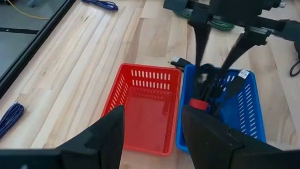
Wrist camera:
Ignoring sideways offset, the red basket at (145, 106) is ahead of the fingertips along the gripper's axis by 8.5 inches.
